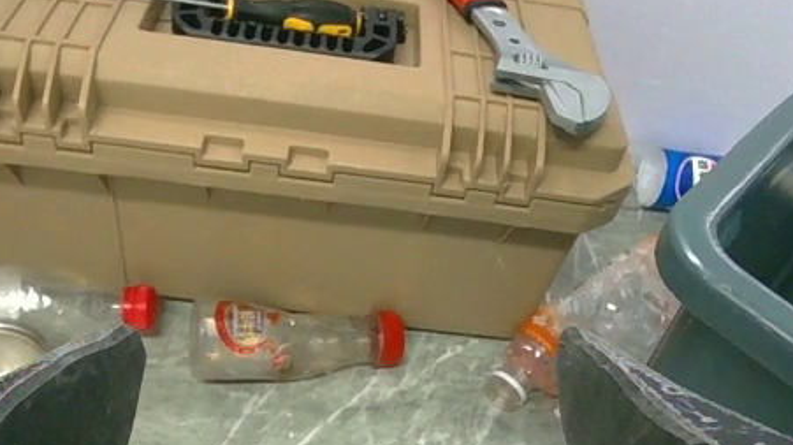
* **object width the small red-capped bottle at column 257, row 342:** 5 cm.
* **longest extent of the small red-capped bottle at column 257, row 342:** 15 cm.
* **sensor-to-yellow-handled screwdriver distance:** 47 cm.
